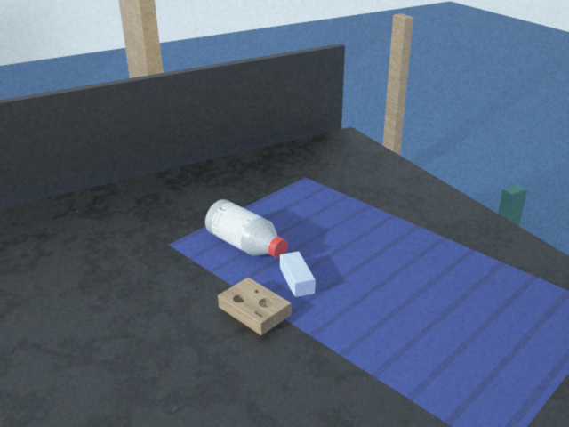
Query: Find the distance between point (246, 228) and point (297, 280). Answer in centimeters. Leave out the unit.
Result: 13
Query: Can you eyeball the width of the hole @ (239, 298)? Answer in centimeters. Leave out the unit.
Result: 2
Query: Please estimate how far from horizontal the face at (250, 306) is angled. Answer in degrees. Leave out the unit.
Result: 0
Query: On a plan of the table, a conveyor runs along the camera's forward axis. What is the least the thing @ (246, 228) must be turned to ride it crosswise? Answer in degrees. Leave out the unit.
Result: 43
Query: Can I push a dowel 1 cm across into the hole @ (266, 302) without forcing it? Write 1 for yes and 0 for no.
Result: 1
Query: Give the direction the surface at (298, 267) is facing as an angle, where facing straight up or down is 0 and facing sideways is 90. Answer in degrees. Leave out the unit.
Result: 0
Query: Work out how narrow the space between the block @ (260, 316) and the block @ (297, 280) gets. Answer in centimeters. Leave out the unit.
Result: 3
